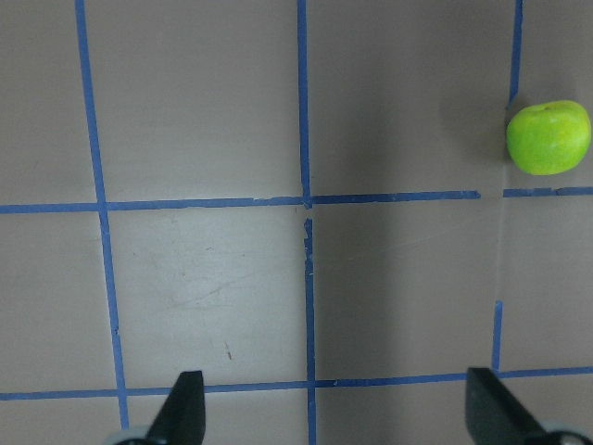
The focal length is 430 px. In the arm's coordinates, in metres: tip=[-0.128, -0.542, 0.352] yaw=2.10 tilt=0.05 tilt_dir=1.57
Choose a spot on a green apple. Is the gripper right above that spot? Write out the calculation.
Green apple: at (548, 134)
Going straight down, the gripper lands at: (297, 230)
Error right in the image ≈ 0.256 m
Error up in the image ≈ 0.104 m
Image right, in the arm's axes = (cos(yaw), sin(yaw)) = (cos(2.10), sin(2.10)) = (-0.505, 0.863)
Image up, in the arm's axes = (-sin(yaw), cos(yaw)) = (-0.863, -0.505)
Move = error right · image right + error up · image up = 0.256 · (-0.505, 0.863) + 0.104 · (-0.863, -0.505) = (-0.219, 0.168) m
Goal = tip + move = (-0.128, -0.542) + (-0.219, 0.168) = (-0.347, -0.374) m
Distance to move = √((-0.219)² + 0.168²) = 0.276 m
Lined up (within 0.02 m)? 0.276 ≥ 0.02, so no
